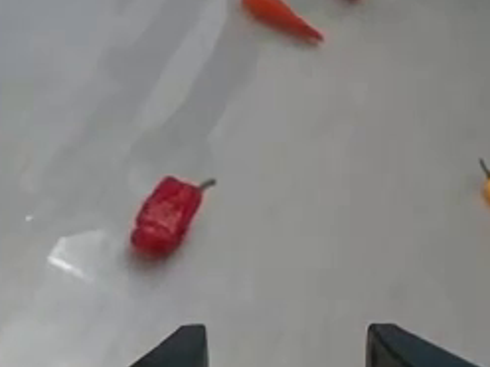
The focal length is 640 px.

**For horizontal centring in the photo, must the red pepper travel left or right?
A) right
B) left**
A)

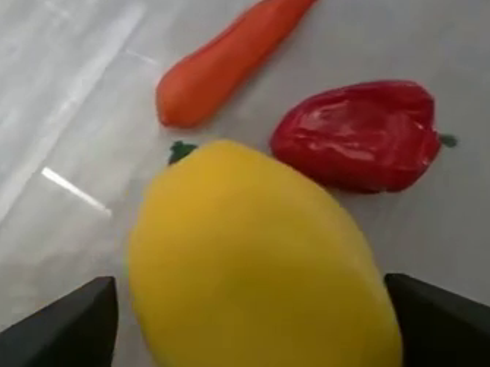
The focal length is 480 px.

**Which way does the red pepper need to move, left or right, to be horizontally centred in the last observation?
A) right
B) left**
B)

